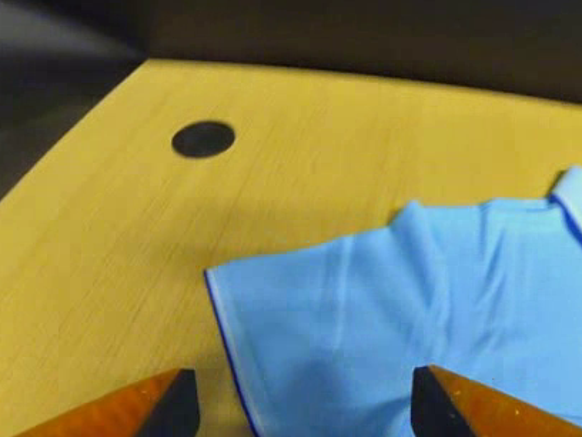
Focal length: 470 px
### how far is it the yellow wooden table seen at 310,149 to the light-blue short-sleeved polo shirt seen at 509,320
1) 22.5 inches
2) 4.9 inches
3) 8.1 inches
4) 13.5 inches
3) 8.1 inches

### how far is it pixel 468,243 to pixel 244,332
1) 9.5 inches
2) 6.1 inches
2) 6.1 inches

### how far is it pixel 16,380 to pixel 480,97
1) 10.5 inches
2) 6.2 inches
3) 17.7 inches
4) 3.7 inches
3) 17.7 inches

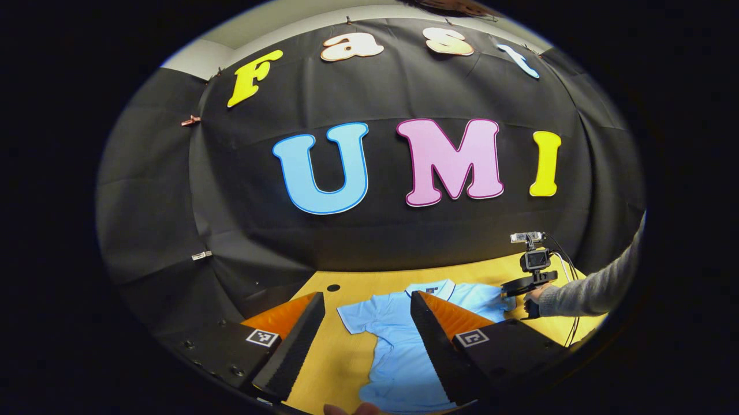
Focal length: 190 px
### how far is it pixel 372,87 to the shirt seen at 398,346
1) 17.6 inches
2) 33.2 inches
2) 33.2 inches

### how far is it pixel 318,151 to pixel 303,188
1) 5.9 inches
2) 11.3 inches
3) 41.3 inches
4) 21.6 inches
1) 5.9 inches

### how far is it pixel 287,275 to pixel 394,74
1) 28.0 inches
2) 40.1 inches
2) 40.1 inches

